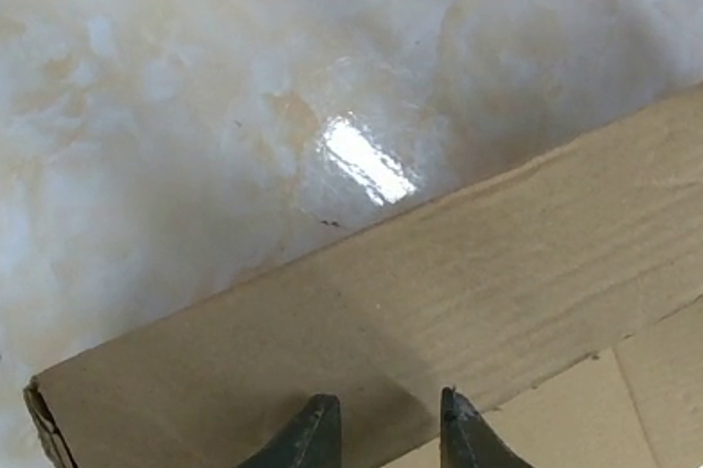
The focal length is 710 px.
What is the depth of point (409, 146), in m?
0.251
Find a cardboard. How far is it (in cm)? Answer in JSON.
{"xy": [507, 279], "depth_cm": 16.3}
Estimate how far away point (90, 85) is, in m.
0.222
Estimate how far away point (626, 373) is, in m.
0.280
